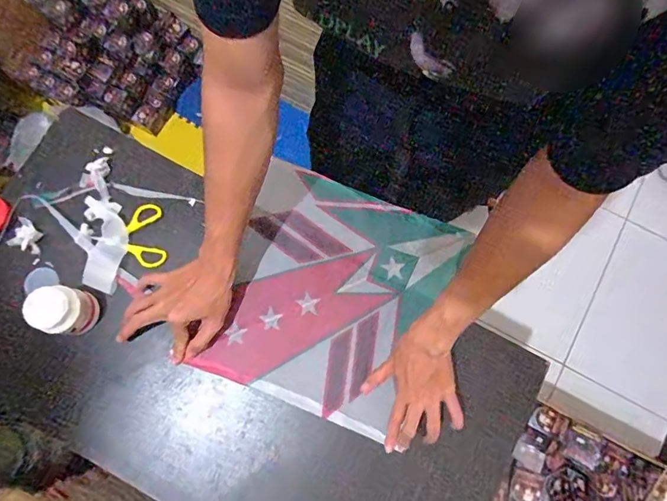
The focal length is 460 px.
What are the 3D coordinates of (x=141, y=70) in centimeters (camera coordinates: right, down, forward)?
(-55.5, -51.8, 133.8)

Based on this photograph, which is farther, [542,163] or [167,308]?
[167,308]

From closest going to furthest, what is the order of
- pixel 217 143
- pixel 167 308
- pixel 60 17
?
pixel 217 143
pixel 167 308
pixel 60 17

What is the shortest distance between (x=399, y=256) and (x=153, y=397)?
383mm

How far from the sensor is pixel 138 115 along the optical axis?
1.374 meters

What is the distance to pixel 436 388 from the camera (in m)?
0.557

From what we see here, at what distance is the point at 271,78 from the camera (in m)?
0.420

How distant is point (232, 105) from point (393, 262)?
31.9cm

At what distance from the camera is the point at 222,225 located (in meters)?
0.530

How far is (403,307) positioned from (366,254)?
3.48 inches

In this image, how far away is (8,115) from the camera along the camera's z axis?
127.3cm

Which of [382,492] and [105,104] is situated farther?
[105,104]

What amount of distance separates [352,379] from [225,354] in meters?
0.174

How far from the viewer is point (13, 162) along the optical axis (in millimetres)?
1271

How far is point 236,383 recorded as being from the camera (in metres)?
0.611

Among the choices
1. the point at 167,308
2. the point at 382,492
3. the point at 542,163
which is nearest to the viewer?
the point at 542,163

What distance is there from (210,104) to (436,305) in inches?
12.40

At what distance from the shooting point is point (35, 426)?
0.773 m

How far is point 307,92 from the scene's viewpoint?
2.248ft

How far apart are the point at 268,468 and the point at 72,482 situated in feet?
1.467

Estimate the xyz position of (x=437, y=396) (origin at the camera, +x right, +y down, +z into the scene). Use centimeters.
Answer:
(12.6, 17.7, 56.0)

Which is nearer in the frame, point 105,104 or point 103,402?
point 103,402

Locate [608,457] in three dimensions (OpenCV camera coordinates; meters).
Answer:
(0.536, 0.404, 0.904)
